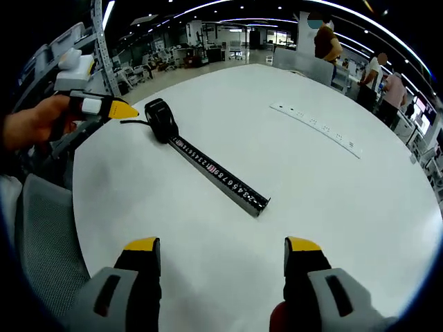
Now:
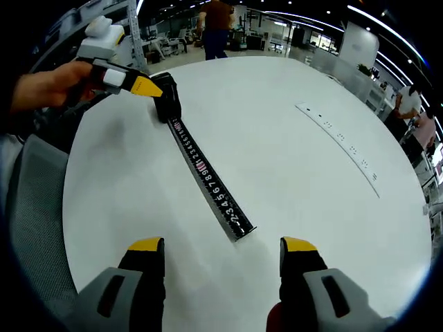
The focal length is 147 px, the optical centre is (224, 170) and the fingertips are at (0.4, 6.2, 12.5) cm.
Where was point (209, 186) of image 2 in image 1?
[223, 181]
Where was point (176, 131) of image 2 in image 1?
[179, 147]
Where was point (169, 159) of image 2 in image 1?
[181, 171]
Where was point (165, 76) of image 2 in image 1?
[158, 102]
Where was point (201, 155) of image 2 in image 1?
[209, 160]
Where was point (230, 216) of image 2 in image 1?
[248, 198]
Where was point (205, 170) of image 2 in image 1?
[216, 170]
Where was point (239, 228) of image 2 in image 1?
[257, 204]
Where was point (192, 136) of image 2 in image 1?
[195, 148]
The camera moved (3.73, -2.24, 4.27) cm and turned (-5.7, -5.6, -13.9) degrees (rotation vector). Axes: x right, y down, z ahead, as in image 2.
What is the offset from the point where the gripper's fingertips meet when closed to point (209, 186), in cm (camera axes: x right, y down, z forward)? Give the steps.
In image 1: (223, 181)
Lens distortion: small
Without the rotation = (223, 181) rotated by (5.7, 5.6, 13.9) degrees = (236, 168)
Shift in x = 236 − 209 = 27 px
Pixels from centre = 236 − 224 = 12 px
Depth = (focal length × move right − pixels from centre × move ahead) / shift = (147 × 3.73 − 12 × 4.27) / 27 = (548.31 − 51.24) / 27 = 497.07 / 27 = 18.4 cm
Right of the camera = (x − centre x) × depth / focal length = (209 − 224) × 18.4 / 147 = -1.9 cm
Down from the camera = (y − centre y) × depth / focal length = (186 − 170) × 18.4 / 147 = 2.0 cm
Offset = (right, down, depth) − fingertips = (-1.9, 2.0, 18.4) − (0.4, 6.2, 12.5) = (-2.3, -4.2, 5.9) cm
Would the fingertips close on that exact spot? no
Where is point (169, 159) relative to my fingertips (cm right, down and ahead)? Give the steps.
In image 1: (181, 171)
Lens distortion: small
Without the rotation = (181, 171) rotated by (5.7, 5.6, 13.9) degrees = (199, 148)
Shift in x = 199 − 169 = 30 px
Pixels from centre = 199 − 224 = -25 px
Depth = (focal length × move right − pixels from centre × move ahead) / shift = (147 × 3.73 − (-25) × 4.27) / 30 = (548.31 − (-106.75)) / 30 = 655.06 / 30 = 21.8 cm
Right of the camera ≈ -8.6 cm
Down from the camera ≈ -1.7 cm
Offset = (right, down, depth) − fingertips = (-8.6, -1.7, 21.8) − (0.4, 6.2, 12.5) = (-9.0, -7.9, 9.3) cm
Would the fingertips close on that exact spot? no
